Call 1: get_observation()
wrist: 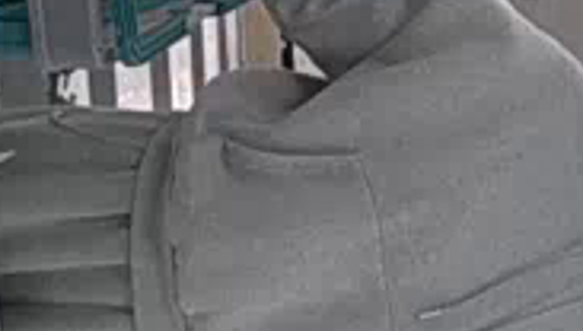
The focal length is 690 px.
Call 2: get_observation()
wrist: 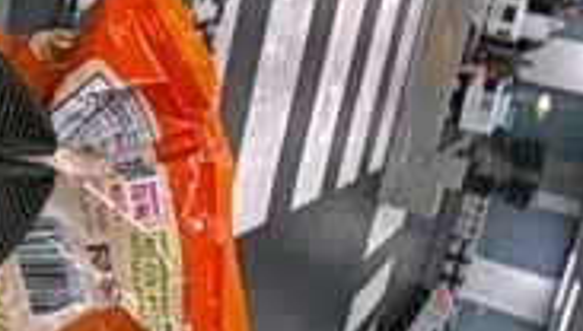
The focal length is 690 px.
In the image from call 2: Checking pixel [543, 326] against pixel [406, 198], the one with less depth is pixel [406, 198].
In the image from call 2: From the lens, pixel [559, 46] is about 553.1 inches away.
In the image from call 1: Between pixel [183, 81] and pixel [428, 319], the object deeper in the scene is pixel [183, 81].
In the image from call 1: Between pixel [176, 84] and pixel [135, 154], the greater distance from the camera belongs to pixel [176, 84].
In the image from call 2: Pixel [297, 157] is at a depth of 160.1 inches.
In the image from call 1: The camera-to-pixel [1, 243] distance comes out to 26.7 inches.
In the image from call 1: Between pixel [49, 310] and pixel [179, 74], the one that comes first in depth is pixel [49, 310].
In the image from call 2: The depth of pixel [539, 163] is 553.3 inches.
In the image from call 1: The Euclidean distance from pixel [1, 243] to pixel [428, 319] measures 16.7 inches.
